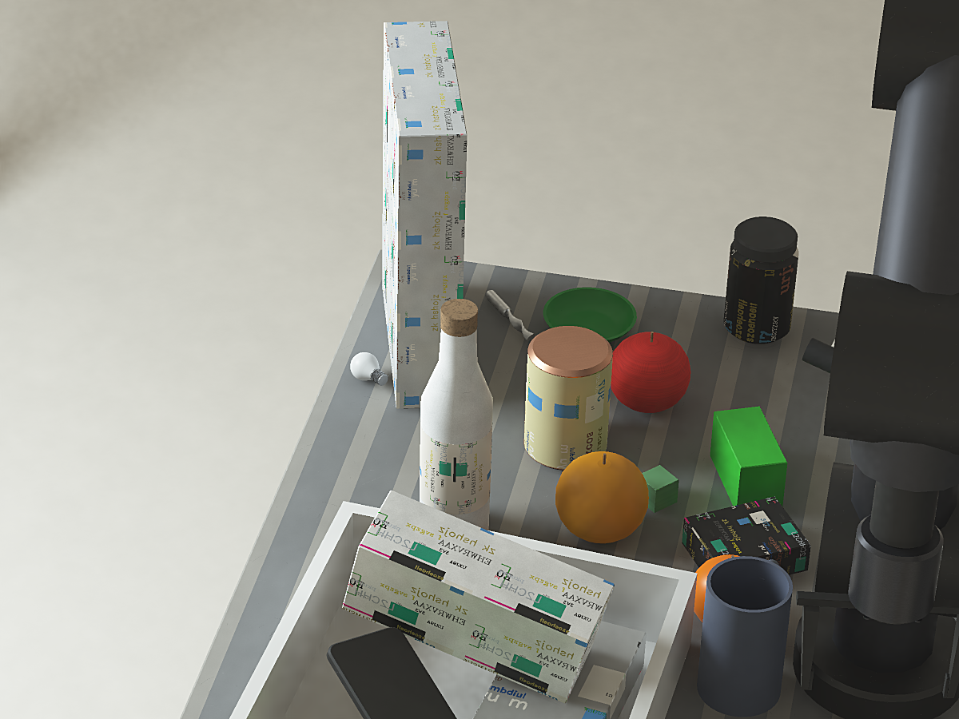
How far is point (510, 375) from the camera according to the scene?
266.0 cm

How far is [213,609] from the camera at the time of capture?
10.960 ft

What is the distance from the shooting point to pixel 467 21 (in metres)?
4.457

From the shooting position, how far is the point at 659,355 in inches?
101.51

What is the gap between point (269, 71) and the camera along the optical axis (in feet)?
14.180

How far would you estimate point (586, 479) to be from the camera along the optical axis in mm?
2428

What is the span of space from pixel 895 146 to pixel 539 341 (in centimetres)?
68.3

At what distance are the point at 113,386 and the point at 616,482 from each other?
1.385 meters

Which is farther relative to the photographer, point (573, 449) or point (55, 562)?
point (55, 562)

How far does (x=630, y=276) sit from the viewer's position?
3.908 metres

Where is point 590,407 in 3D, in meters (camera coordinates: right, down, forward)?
(0.097, 0.042, 2.508)

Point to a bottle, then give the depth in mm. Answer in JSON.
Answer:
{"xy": [457, 423], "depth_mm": 2374}

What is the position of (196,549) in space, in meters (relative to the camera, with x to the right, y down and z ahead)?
(-0.335, 0.225, 3.426)

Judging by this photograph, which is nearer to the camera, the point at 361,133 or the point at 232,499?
the point at 232,499

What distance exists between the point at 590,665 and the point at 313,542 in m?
0.301

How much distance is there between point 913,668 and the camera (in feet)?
7.540

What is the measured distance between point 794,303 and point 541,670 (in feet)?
5.596

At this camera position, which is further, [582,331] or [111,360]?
[111,360]
